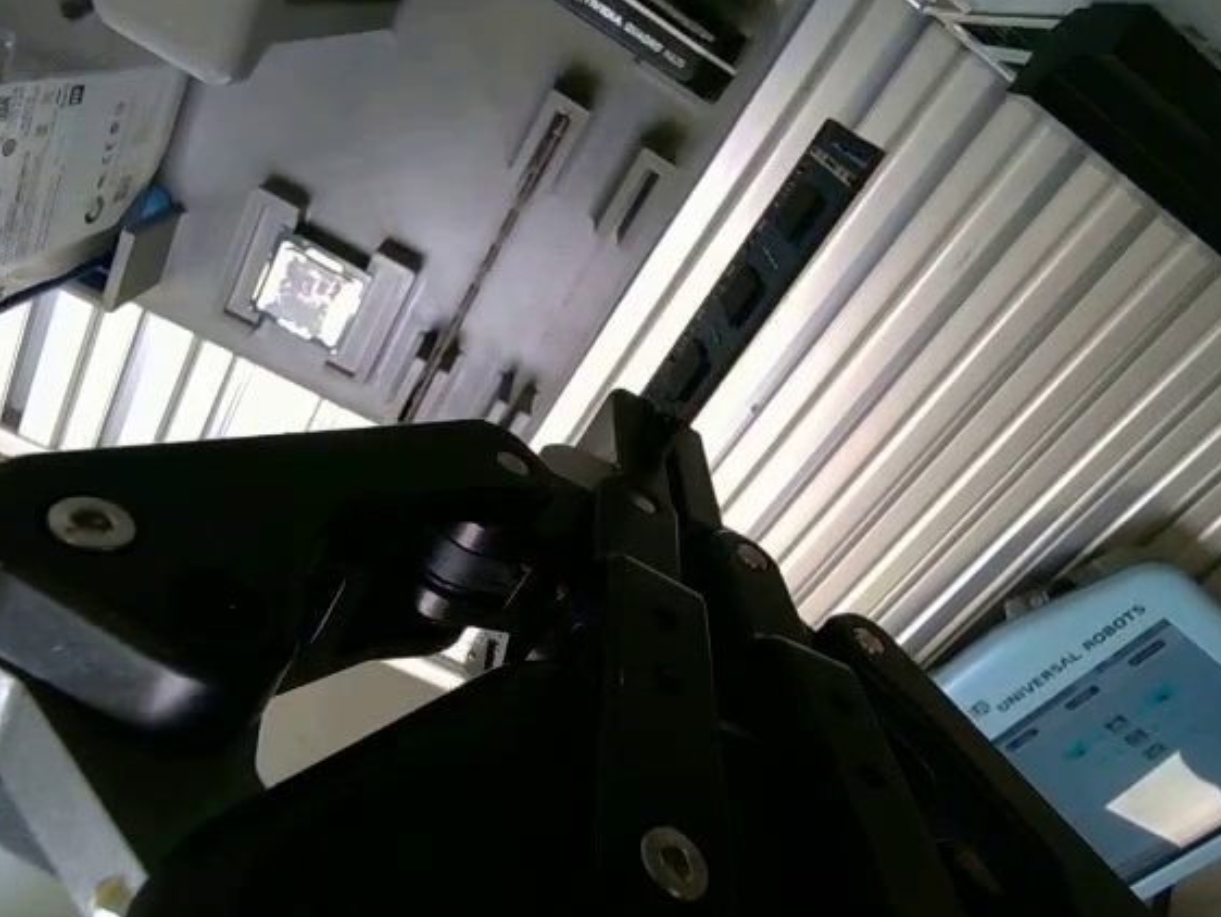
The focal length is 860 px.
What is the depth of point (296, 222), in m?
0.319
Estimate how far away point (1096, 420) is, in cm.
37.1
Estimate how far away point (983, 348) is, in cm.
35.5
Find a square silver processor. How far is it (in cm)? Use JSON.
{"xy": [309, 290], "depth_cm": 32.8}
